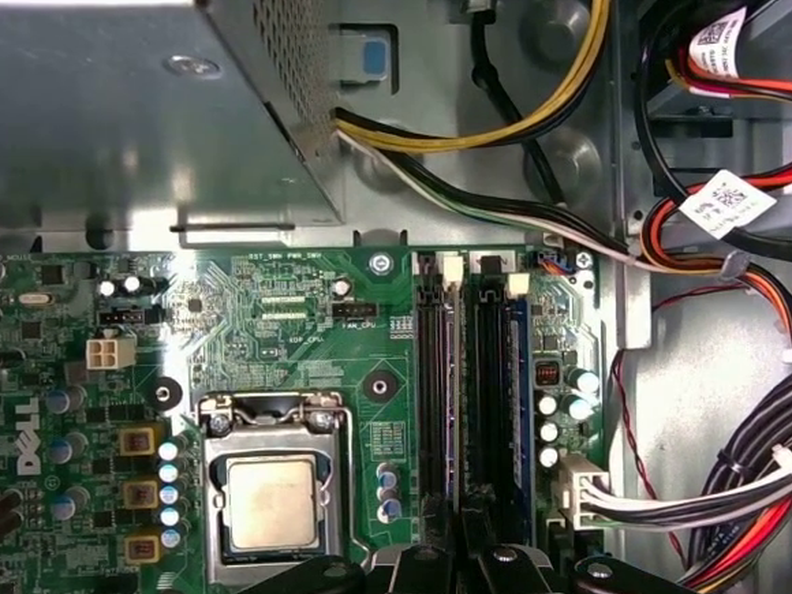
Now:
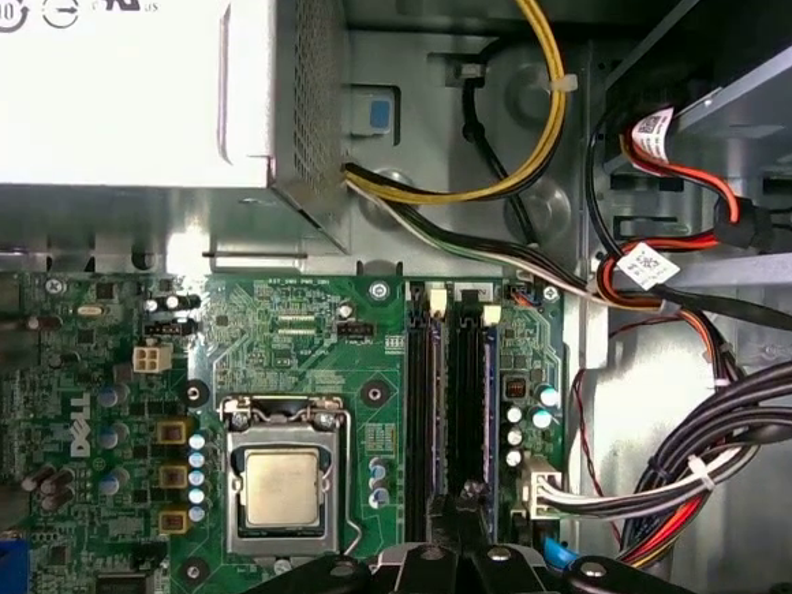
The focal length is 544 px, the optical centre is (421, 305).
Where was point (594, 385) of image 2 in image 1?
[635, 369]
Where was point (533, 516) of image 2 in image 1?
[577, 527]
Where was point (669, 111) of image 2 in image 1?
[740, 12]
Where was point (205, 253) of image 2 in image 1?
[173, 227]
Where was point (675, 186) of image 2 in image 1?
[722, 131]
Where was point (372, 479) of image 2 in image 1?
[380, 489]
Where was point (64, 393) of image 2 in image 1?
[8, 399]
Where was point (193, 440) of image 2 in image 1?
[163, 449]
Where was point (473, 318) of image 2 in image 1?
[495, 291]
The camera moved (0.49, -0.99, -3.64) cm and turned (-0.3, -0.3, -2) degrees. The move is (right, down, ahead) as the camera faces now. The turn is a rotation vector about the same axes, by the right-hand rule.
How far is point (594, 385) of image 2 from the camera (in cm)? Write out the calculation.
In image 1: (635, 369)
Lens distortion: small
With the camera's turn undone = (635, 369) rotated by (0.3, 0.3, 2) degrees = (636, 374)
Disparity in x = 636 - 594 = 42 px
Pixels from centre = 636 - 421 = 215 px
Depth = (focal length × move right - pixels from centre × move ahead) / disparity = (544 × 0.49 - 215 × (-3.64)) / 42 = (266.56 - (-782.6)) / 42 = 1049.16 / 42 = 25.0 cm
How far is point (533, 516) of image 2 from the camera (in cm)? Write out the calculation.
In image 1: (577, 527)
Lens distortion: small
With the camera's turn undone = (577, 527) rotated by (0.3, 0.3, 2) degrees = (572, 529)
Disparity in x = 572 - 533 = 39 px
Pixels from centre = 572 - 421 = 151 px
Depth = (focal length × move right - pixels from centre × move ahead) / disparity = (544 × 0.49 - 151 × (-3.64)) / 39 = (266.56 - (-549.64)) / 39 = 816.2 / 39 = 20.9 cm
